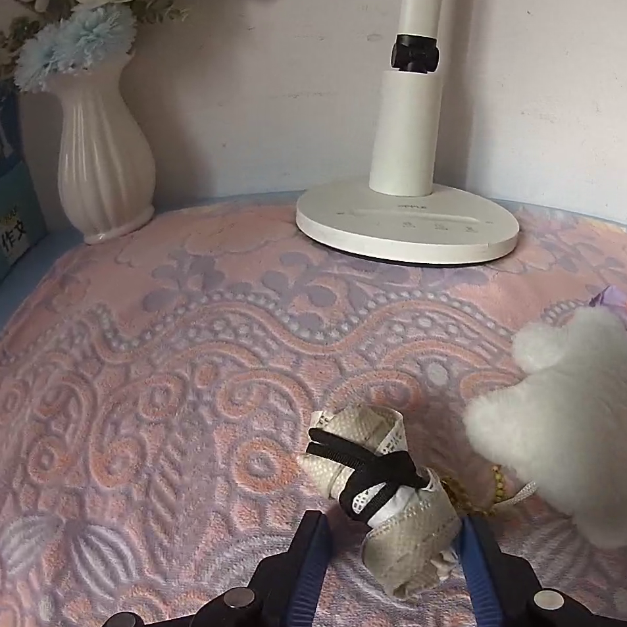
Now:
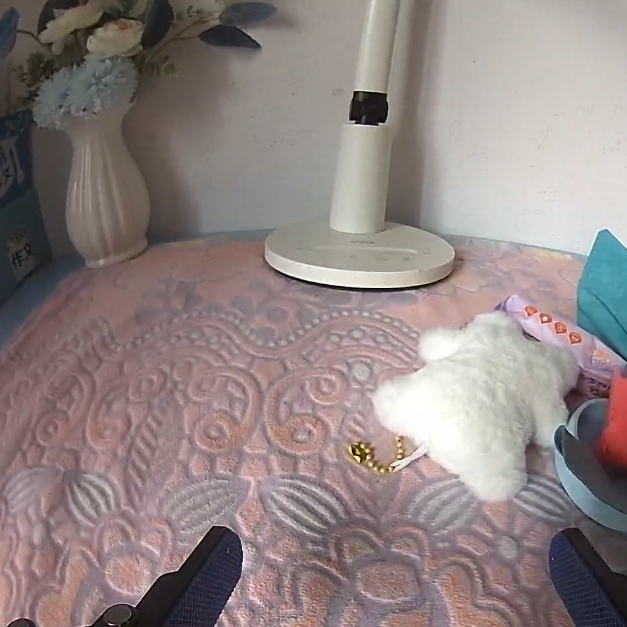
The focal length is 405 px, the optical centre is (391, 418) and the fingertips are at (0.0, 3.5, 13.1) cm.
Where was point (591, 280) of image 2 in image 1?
out of view
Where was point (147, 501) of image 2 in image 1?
[178, 567]
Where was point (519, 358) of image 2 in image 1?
out of view
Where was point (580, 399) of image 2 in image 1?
out of view
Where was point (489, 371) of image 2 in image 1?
[609, 388]
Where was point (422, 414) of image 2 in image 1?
[533, 442]
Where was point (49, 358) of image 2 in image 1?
[40, 362]
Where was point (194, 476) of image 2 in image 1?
[239, 531]
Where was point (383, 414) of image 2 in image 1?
[482, 439]
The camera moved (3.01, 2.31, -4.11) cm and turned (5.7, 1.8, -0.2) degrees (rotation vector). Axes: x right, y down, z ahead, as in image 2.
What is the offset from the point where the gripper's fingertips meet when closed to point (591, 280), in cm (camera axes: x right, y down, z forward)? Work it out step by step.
Same point in image 1: out of view, so can't triangulate
Depth: about 19.0 cm
Right of the camera: about 10.7 cm
Down from the camera: about -7.4 cm
Offset = (right, down, depth) - fingertips = (10.7, -7.4, 19.0) - (0.0, 3.5, 13.1) = (10.7, -10.9, 5.9) cm
Is that point where the fingertips would close? no
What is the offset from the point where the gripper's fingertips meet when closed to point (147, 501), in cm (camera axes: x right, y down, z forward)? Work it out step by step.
Same point in image 1: (178, 567)
Lens distortion: large, but it mostly cancels out here
Corrected for the turn = (178, 567) rotated by (-5.7, -1.8, 0.2) degrees = (151, 617)
Disparity in y = 617 - 501 = 116 px
Pixels from centre = 617 - 418 = 199 px
Depth = (focal length * move down - pixels from centre * move ahead) / disparity = (405 * 2.31 - 199 * (-4.11)) / 116 = (935.55 - (-817.89)) / 116 = 1753.44 / 116 = 15.1 cm
Right of the camera: about -10.7 cm
Down from the camera: about 3.6 cm
Offset = (right, down, depth) - fingertips = (-10.7, 3.6, 15.1) - (0.0, 3.5, 13.1) = (-10.7, 0.1, 2.0) cm
Is that point where the fingertips would close? no
